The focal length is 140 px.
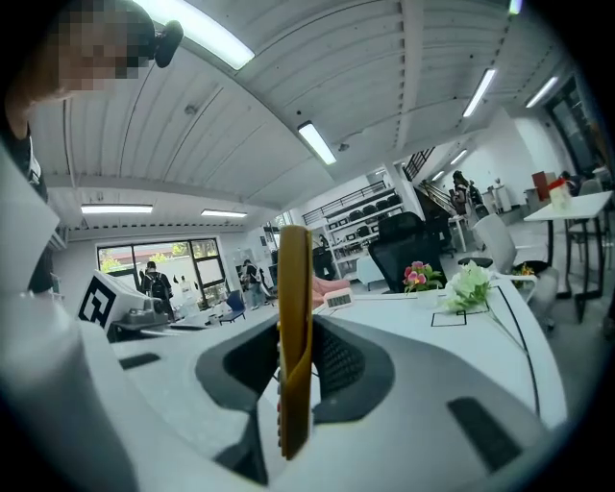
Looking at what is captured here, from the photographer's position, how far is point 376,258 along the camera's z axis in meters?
0.970

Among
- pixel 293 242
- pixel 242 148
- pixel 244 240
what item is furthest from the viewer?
pixel 244 240

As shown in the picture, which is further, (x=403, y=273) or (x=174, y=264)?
(x=174, y=264)

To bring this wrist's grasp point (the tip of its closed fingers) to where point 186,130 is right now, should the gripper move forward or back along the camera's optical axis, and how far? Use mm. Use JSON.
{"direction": "forward", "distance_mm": 1083}

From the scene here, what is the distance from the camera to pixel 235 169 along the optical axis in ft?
7.483

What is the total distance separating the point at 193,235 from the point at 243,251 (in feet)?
5.150

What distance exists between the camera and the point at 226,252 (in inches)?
161.36

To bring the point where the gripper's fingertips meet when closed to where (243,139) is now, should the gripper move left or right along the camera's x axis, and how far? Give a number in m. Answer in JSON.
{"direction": "left", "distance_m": 0.804}

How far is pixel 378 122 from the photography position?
1959mm

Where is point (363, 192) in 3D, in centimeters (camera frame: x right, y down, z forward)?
(181.2, -152.9, 388.5)

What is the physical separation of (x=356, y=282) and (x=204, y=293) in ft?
13.444

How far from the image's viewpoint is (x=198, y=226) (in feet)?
12.315

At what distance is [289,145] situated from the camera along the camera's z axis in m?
2.107

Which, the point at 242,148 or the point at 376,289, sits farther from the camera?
the point at 376,289

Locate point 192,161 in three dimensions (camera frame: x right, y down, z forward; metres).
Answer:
(-1.629, -1.256, 1.705)

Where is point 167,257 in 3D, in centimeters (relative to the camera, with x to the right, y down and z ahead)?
(-353.0, 31.0, 304.2)

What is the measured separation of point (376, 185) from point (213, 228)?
16.498 ft

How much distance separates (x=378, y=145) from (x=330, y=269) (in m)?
3.028

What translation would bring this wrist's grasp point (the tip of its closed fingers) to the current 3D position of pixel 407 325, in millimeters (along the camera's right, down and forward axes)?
(313, 176, 224)

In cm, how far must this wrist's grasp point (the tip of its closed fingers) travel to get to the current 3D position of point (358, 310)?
54.3

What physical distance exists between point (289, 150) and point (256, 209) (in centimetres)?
205.3

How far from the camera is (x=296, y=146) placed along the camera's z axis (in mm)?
2163

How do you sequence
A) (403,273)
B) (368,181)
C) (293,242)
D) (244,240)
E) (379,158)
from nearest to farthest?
1. (293,242)
2. (403,273)
3. (379,158)
4. (368,181)
5. (244,240)

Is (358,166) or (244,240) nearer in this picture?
(358,166)

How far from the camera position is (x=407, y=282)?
0.392 metres

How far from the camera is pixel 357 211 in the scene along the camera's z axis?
3.235 metres

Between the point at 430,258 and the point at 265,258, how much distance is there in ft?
14.397
